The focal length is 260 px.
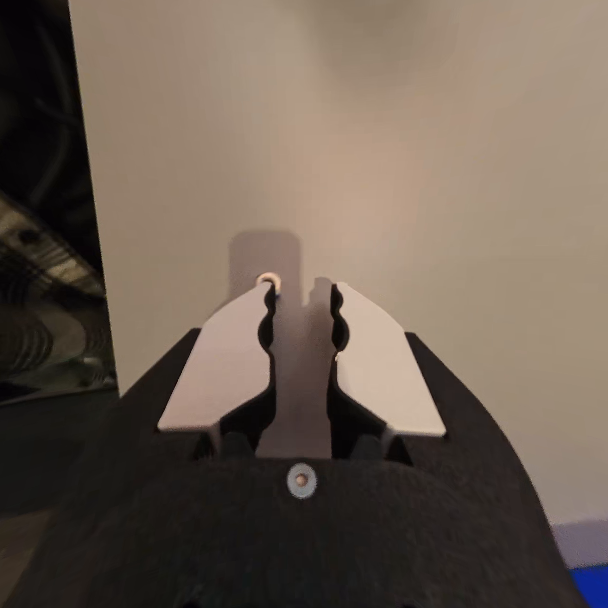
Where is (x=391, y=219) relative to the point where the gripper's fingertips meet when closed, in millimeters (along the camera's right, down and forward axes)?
(60, -49, 32)

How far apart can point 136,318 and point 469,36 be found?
0.304 m

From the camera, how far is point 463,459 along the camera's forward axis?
57 mm

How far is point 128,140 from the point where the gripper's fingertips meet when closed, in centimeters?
16.5

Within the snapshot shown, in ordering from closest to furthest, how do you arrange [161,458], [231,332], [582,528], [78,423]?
1. [161,458]
2. [231,332]
3. [582,528]
4. [78,423]

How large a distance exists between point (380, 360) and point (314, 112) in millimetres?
181

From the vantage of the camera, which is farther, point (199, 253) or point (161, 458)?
point (199, 253)

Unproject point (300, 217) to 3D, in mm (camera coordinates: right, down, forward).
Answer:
(-2, -60, 176)

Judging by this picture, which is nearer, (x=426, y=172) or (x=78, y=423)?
(x=426, y=172)

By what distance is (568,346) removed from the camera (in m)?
0.172

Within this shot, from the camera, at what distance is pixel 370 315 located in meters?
0.102

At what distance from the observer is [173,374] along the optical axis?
0.246 ft

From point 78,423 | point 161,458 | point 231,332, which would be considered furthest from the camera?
point 78,423

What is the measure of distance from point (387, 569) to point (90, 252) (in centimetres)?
32.9

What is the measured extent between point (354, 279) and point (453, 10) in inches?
8.00

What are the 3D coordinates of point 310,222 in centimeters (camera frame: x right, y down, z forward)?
(0.5, -5.6, 17.6)

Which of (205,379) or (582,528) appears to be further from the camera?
(582,528)

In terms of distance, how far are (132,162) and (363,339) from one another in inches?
7.84

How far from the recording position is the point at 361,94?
17.9 cm

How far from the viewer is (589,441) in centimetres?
16.9

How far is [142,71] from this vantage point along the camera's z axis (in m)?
0.179

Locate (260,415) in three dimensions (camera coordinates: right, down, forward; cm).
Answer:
(-1.2, 3.1, 7.0)

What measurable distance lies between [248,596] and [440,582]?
0.028 metres

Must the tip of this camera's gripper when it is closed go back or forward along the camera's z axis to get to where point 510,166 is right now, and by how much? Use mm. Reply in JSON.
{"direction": "forward", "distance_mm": 33}

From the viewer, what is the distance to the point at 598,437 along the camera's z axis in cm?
17.0

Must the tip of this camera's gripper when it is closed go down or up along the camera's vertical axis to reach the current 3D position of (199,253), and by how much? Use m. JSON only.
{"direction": "up", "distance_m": 0.025}

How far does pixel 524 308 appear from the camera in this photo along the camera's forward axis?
173mm
